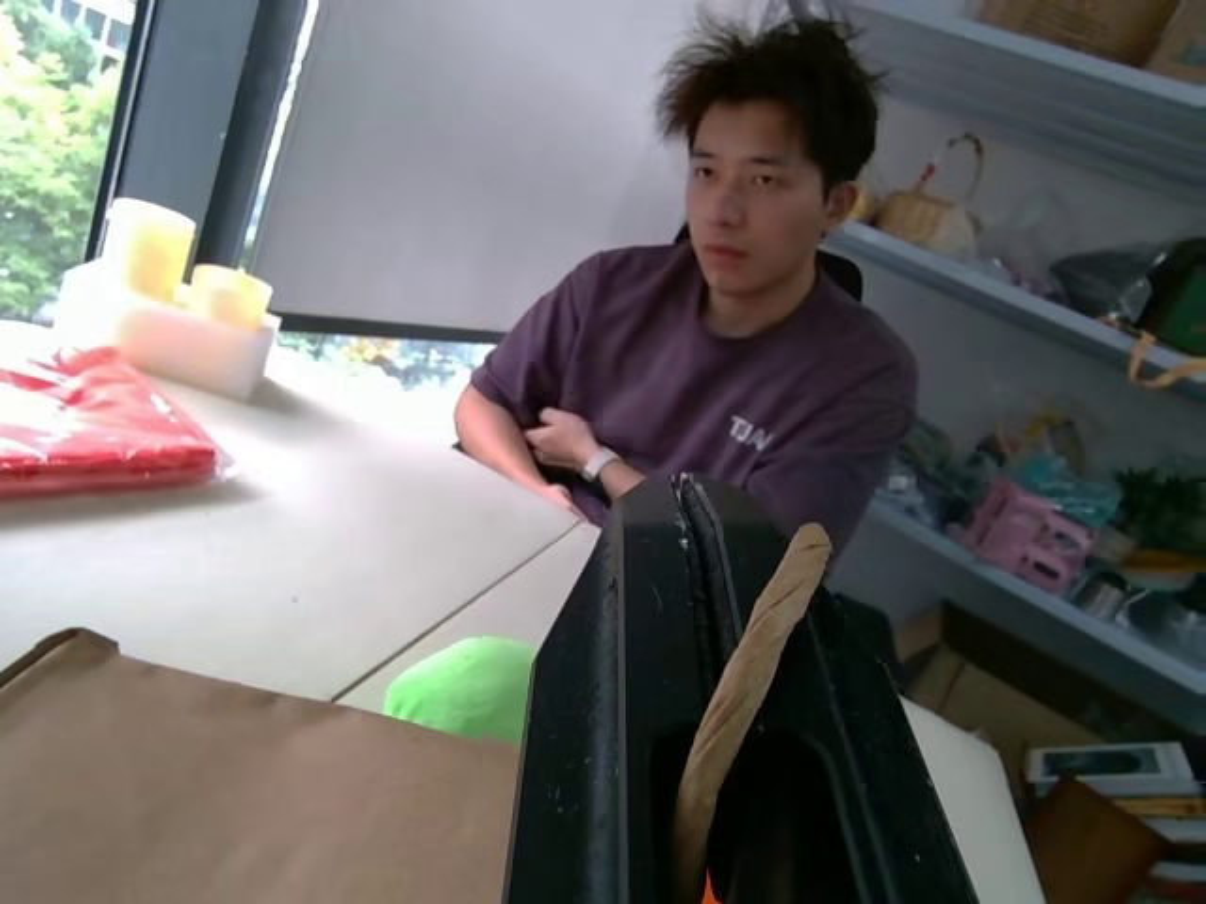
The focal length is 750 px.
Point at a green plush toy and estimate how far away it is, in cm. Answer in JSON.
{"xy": [466, 692], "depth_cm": 31.2}
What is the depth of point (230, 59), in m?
0.857
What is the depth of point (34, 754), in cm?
23.2
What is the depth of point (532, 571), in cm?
54.0
